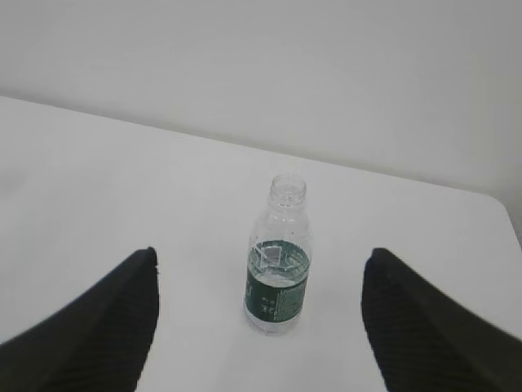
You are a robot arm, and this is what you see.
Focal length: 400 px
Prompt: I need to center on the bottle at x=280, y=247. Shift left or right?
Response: I'm going with right.

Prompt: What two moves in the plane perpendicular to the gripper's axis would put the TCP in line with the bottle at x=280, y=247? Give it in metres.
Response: The gripper should go 0.021 m to the right and 0.119 m down.

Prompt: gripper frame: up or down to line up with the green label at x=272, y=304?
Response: Go down.

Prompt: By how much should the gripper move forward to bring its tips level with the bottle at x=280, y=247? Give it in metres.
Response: 0.187 m in the pointing direction.

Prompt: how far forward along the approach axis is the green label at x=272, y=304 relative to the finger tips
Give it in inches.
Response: That'd be 7.5 in.

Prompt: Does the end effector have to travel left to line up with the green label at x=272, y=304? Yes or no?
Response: no

